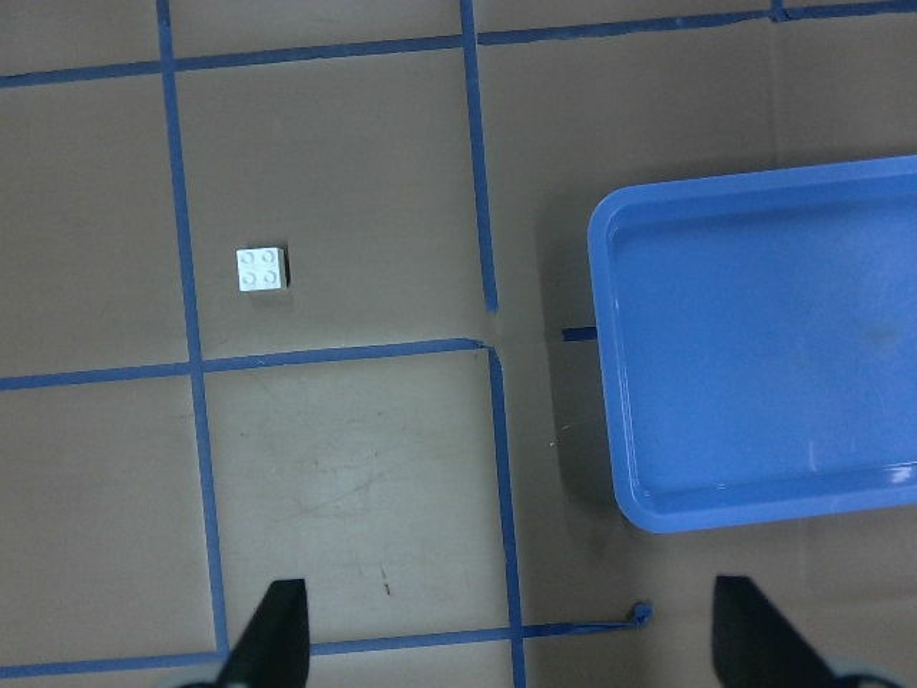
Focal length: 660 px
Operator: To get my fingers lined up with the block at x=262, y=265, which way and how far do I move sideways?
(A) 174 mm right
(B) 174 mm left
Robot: B
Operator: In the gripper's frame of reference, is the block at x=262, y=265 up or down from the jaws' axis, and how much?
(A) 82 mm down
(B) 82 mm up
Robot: B
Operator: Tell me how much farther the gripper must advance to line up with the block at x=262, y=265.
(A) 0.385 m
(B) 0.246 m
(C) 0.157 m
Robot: A
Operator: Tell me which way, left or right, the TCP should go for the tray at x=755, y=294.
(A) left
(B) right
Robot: B
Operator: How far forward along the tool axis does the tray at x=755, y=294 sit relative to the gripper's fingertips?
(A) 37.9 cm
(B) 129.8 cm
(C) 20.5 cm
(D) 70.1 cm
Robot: A
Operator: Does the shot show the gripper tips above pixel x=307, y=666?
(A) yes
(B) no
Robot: A
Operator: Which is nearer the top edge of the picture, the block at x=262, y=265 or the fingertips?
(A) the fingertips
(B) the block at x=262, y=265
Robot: B
